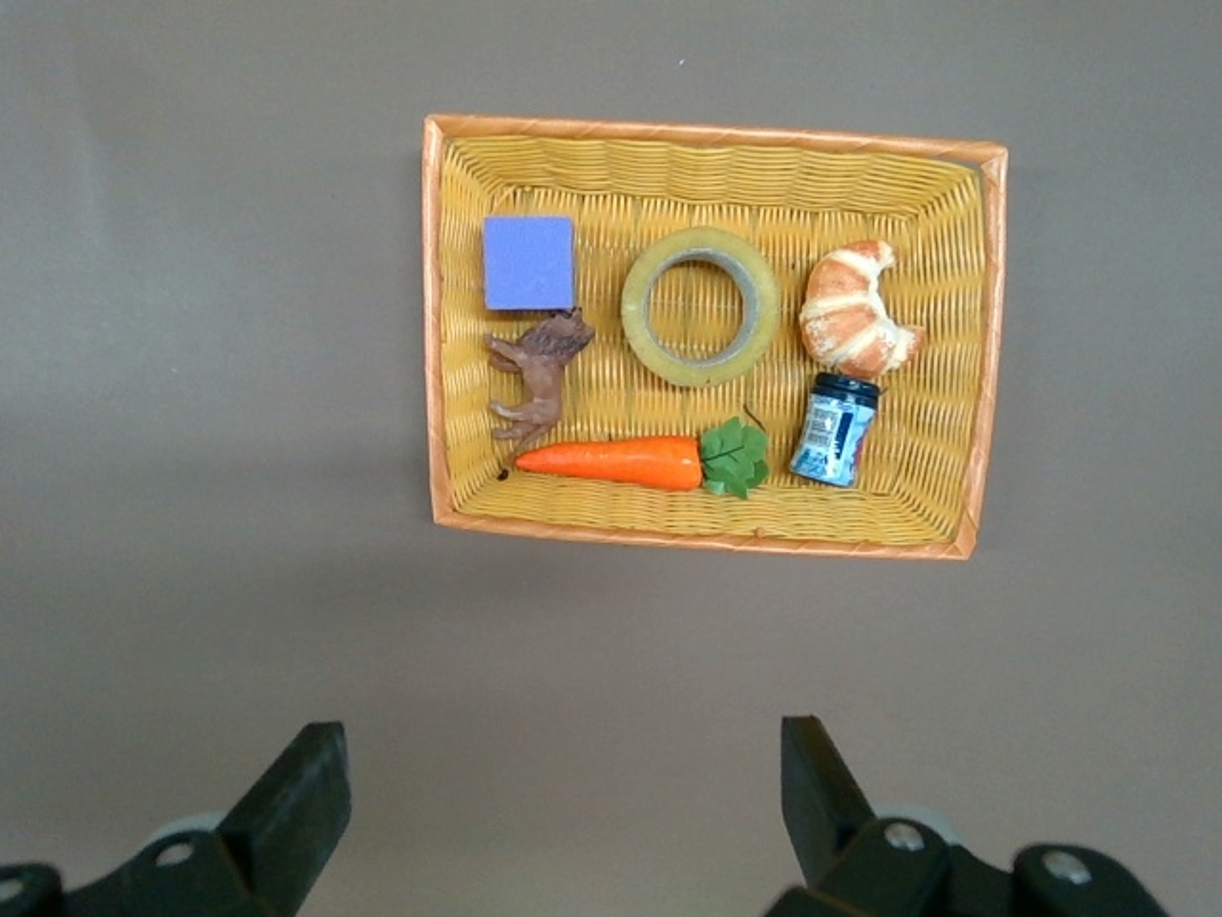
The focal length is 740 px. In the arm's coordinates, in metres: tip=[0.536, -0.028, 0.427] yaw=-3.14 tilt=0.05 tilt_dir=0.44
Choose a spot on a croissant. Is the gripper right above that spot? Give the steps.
Croissant: at (850, 333)
Where the gripper would land: (620, 468)
Gap right in the image ~ 0.163 m
Gap up in the image ~ 0.098 m
Image right, in the arm's axes = (cos(yaw), sin(yaw)) = (cos(-3.14), sin(-3.14)) = (-1.000, -0.002)
Image up, in the arm's axes = (-sin(yaw), cos(yaw)) = (0.002, -1.000)
Move = gap right * image right + gap up * image up = 0.163 * (-1.000, -0.002) + 0.098 * (0.002, -1.000) = (-0.163, -0.098) m
Goal = tip + move = (0.536, -0.028) + (-0.163, -0.098) = (0.373, -0.126) m
Distance to move = sqrt((-0.163)**2 + (-0.098)**2) = 0.190 m
Lined up (within 0.02 m)? 0.190 >= 0.02, so no
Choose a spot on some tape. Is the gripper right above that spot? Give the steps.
Tape: at (701, 243)
Where the gripper would land: (620, 468)
Gap right in the image ~ 0.058 m
Gap up in the image ~ 0.160 m
Image right, in the arm's axes = (cos(yaw), sin(yaw)) = (cos(-3.14), sin(-3.14)) = (-1.000, -0.002)
Image up, in the arm's axes = (-sin(yaw), cos(yaw)) = (0.002, -1.000)
Move = gap right * image right + gap up * image up = 0.058 * (-1.000, -0.002) + 0.160 * (0.002, -1.000) = (-0.058, -0.160) m
Goal = tip + move = (0.536, -0.028) + (-0.058, -0.160) = (0.478, -0.188) m
Distance to move = sqrt((-0.058)**2 + (-0.160)**2) = 0.170 m
Lined up (within 0.02 m)? 0.170 >= 0.02, so no
